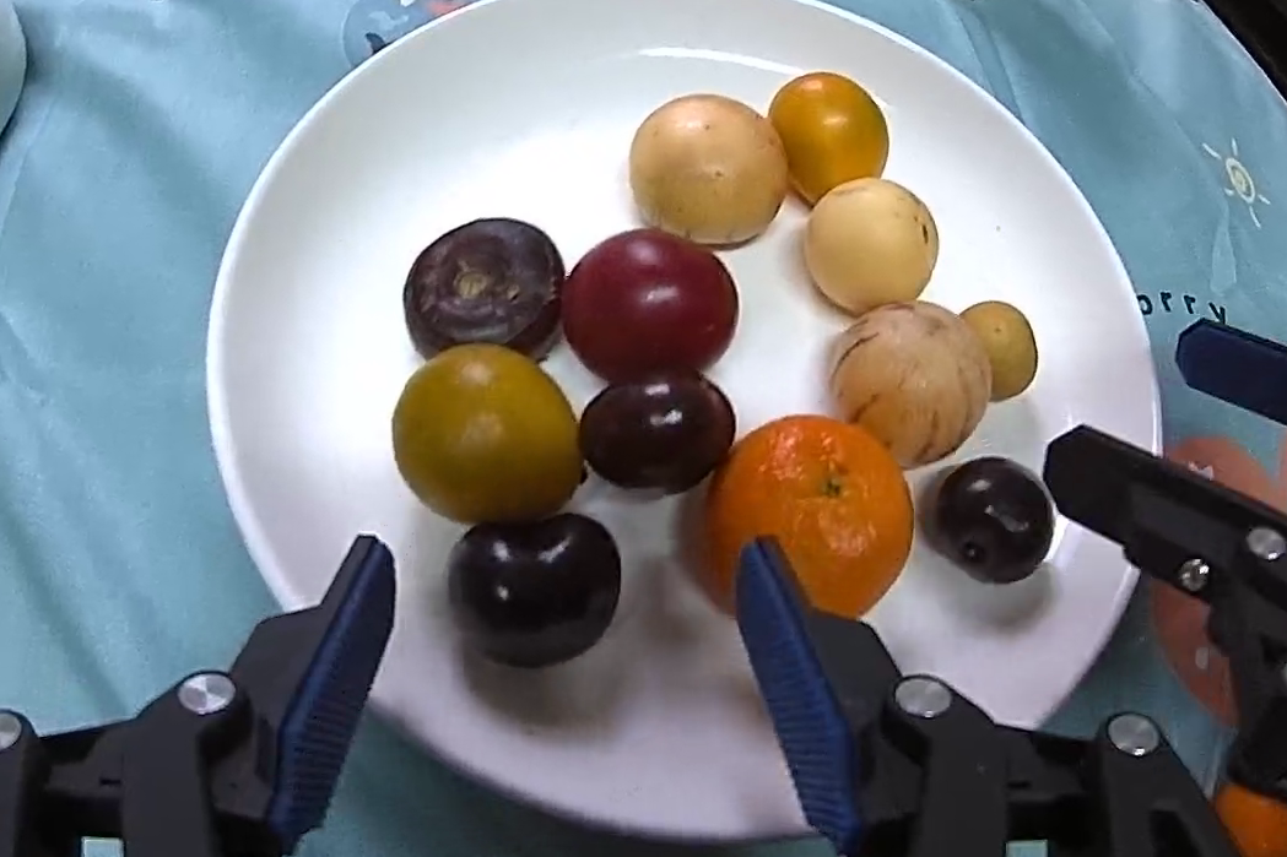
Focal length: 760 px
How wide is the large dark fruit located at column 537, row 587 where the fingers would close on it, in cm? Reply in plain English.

To fit around the large dark fruit located at column 537, row 587, the fingers should spread 3.3 cm.

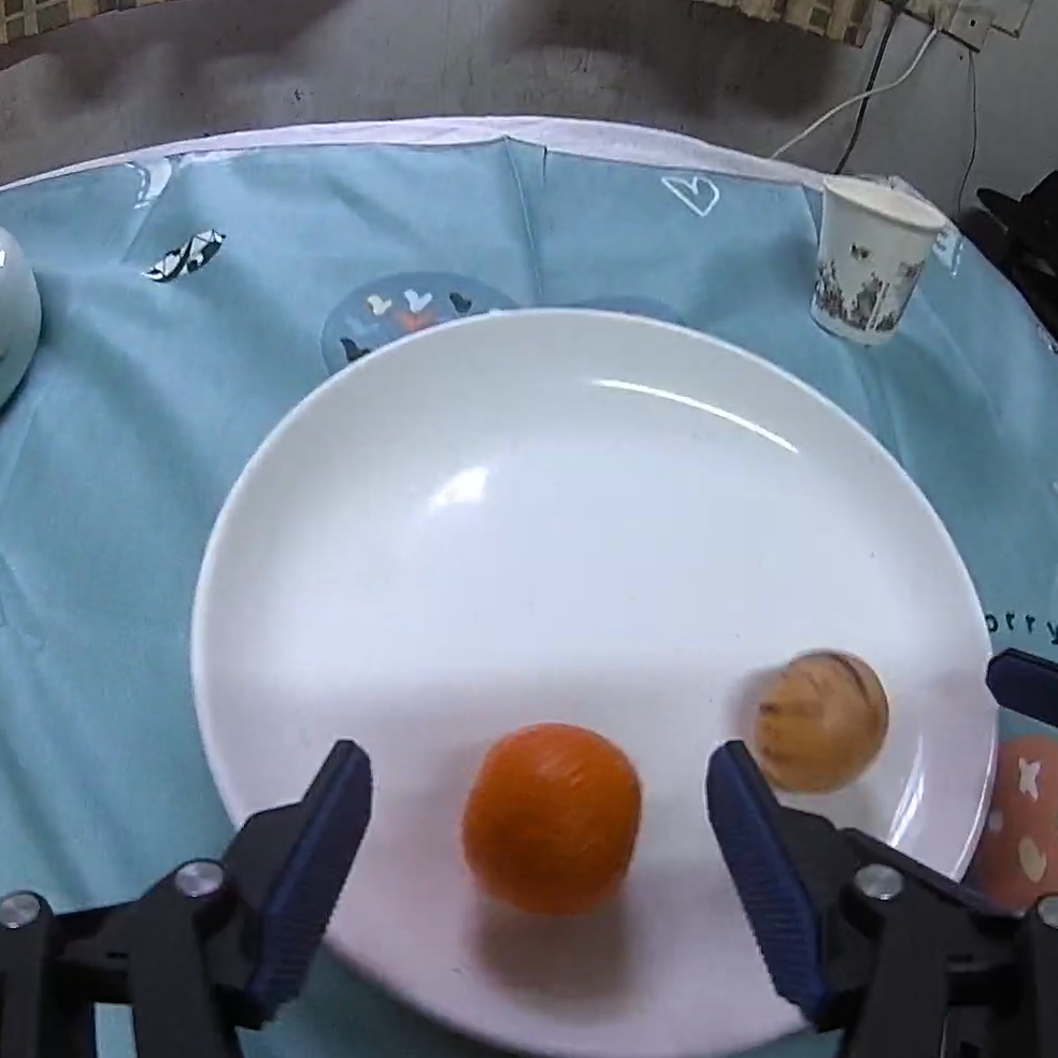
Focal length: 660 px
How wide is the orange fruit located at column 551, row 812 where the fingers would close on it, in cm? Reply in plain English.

To fit around the orange fruit located at column 551, row 812, the fingers should spread 3.9 cm.

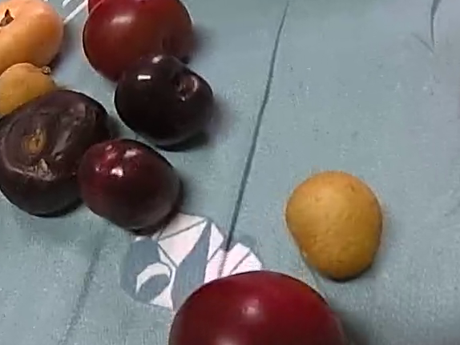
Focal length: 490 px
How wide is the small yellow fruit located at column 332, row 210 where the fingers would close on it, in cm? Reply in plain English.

To fit around the small yellow fruit located at column 332, row 210, the fingers should spread 2.4 cm.

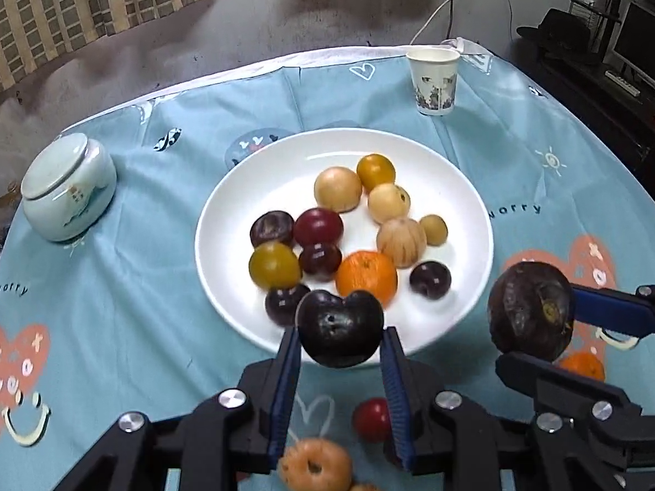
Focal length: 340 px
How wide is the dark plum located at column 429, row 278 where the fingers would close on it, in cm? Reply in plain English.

To fit around the dark plum located at column 429, row 278, the fingers should spread 3.2 cm.

